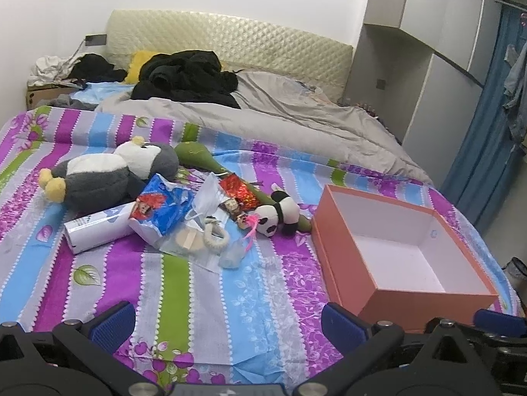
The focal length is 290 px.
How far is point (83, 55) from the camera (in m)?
1.519
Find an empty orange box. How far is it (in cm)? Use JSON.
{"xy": [345, 262], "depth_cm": 44.6}
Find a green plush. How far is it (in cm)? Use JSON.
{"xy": [199, 156], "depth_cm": 76.4}
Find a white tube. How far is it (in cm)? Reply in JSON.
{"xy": [99, 231], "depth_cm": 47.6}
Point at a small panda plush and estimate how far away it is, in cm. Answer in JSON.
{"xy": [278, 216], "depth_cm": 58.9}
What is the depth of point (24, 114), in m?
0.749
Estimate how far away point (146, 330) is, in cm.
38.1
